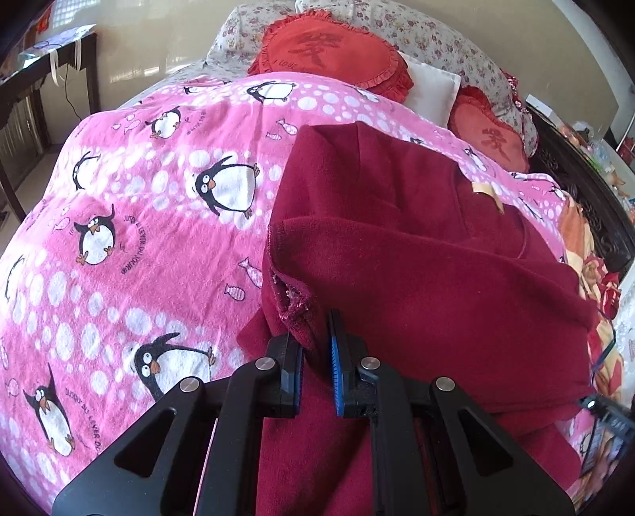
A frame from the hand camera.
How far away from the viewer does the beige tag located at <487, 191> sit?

About 8.0 inches

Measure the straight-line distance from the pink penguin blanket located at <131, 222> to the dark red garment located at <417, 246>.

About 8.0 inches

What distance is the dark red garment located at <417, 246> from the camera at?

About 5.5 inches

